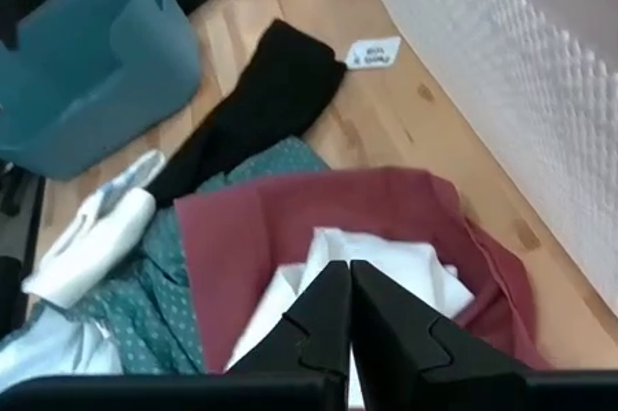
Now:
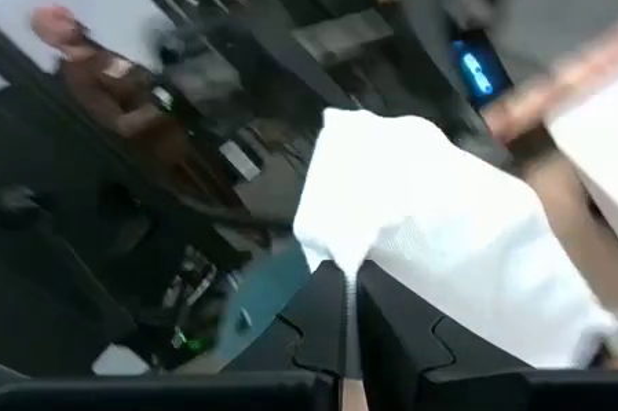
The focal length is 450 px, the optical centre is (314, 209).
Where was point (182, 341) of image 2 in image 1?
out of view
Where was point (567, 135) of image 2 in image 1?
out of view
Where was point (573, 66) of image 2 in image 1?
out of view
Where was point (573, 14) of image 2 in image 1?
out of view
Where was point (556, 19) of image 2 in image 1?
out of view
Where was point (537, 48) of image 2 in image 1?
out of view
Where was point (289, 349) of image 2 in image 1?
on the gripper
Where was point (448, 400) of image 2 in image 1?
on the gripper
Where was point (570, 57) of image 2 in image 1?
out of view
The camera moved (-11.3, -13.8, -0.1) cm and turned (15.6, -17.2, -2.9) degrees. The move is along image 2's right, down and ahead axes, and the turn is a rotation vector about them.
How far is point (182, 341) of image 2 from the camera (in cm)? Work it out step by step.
Match in image 1: out of view, so can't triangulate
Depth: about 86.1 cm
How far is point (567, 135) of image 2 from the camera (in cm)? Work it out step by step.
Match in image 1: out of view, so can't triangulate
Depth: about 32.3 cm
